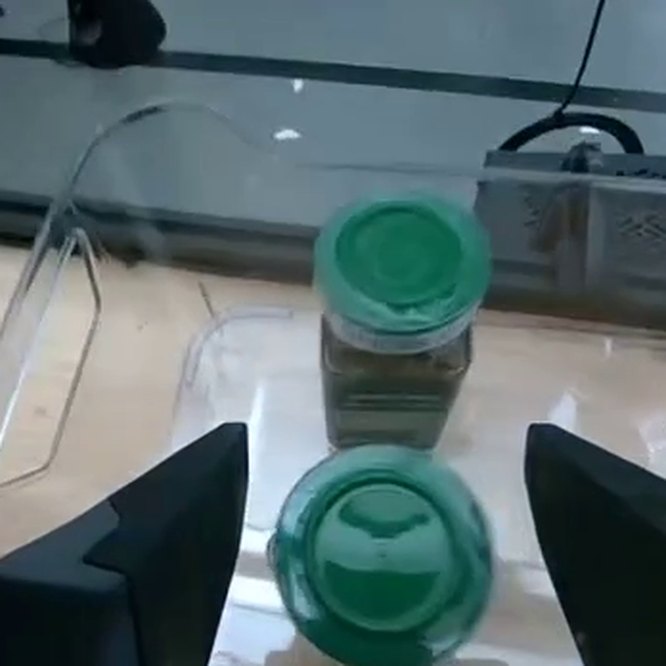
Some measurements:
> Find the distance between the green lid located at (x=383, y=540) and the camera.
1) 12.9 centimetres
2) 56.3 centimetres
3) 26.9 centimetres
1) 12.9 centimetres
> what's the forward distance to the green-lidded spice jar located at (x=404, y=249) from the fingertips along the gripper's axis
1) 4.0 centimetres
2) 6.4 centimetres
2) 6.4 centimetres
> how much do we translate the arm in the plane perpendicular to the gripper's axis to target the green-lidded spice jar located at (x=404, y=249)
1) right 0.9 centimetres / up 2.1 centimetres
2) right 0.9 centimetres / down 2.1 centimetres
1) right 0.9 centimetres / up 2.1 centimetres
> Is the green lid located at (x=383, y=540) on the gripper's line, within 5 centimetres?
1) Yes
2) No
1) Yes
